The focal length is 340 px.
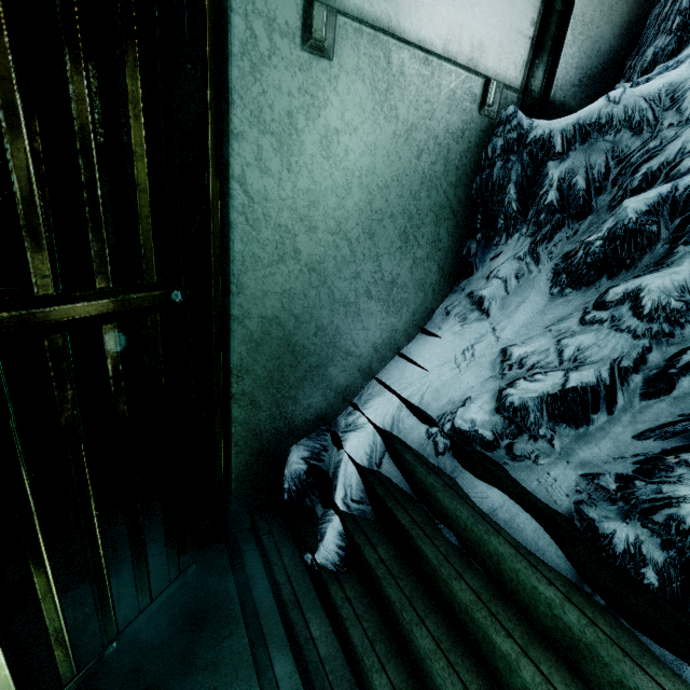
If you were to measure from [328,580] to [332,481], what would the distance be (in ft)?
1.53

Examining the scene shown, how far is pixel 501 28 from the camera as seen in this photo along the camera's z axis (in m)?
1.72

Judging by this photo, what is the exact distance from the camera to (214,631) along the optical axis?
1.59m

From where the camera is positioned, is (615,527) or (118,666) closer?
(615,527)

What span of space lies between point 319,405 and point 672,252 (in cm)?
168

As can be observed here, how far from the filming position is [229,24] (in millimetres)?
1212

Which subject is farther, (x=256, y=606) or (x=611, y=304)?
(x=256, y=606)

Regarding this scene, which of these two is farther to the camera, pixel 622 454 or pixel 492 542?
pixel 492 542

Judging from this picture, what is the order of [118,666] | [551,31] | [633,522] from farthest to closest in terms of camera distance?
[551,31] → [118,666] → [633,522]

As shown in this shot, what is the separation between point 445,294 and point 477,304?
29 centimetres

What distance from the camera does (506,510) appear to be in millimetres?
1345

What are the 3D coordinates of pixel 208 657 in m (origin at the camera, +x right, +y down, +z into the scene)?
(-0.59, 1.36, 1.50)

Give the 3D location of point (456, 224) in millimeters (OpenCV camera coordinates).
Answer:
(654, -704, 2021)

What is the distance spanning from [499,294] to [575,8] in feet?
5.33

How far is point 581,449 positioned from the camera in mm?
1250

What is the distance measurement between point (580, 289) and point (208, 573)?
2.30m

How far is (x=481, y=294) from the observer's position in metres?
1.90

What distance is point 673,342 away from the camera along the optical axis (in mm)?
1156

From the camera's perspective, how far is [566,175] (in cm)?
163

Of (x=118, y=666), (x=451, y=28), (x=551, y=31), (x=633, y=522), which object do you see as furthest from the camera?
(x=551, y=31)

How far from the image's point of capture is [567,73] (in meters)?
2.01

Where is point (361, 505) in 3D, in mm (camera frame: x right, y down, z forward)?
(83, 792, 1707)

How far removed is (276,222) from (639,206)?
4.72 feet
